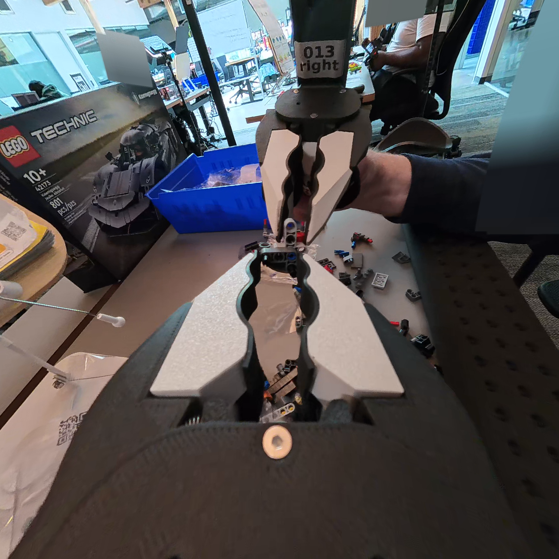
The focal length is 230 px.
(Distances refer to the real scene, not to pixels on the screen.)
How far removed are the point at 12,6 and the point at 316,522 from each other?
27.344 ft

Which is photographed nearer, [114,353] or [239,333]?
[239,333]

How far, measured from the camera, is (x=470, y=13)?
131.6 centimetres

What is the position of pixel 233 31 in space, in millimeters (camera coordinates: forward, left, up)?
(4056, 803, 4293)

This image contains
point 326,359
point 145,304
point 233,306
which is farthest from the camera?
point 145,304

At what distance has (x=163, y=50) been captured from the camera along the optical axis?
2.266 metres

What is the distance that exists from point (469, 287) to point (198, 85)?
154.10 inches

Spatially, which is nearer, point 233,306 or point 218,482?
point 218,482

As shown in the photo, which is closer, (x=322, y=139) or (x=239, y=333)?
(x=239, y=333)

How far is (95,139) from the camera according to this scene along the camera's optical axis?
40.3 cm

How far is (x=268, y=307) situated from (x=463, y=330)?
0.734 ft

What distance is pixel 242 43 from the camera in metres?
4.151

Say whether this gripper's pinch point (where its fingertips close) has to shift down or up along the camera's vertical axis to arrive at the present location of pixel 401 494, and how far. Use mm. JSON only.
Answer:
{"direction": "down", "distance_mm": 54}

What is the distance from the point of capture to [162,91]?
2.558 meters

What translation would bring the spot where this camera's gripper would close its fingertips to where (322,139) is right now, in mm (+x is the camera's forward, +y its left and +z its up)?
(30, -33, 93)

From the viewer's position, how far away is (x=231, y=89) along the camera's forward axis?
481.9 centimetres

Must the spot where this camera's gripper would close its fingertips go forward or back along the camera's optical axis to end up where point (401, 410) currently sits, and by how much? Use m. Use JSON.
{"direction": "back", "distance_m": 0.093}

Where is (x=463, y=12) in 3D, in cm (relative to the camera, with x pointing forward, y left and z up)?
(131.2, -103.0, 149.4)

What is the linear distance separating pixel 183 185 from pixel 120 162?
130 mm

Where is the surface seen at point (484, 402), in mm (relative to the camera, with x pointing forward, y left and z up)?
(192, -167, -100)

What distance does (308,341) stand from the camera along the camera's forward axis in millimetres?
77

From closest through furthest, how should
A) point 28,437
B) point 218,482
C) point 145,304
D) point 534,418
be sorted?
point 218,482 → point 534,418 → point 28,437 → point 145,304

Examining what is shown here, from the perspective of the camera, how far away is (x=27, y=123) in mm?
319

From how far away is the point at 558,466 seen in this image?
0.525ft

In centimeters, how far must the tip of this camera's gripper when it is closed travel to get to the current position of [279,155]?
8.3

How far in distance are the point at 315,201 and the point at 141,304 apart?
0.363 m

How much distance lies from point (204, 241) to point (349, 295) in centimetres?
44.5
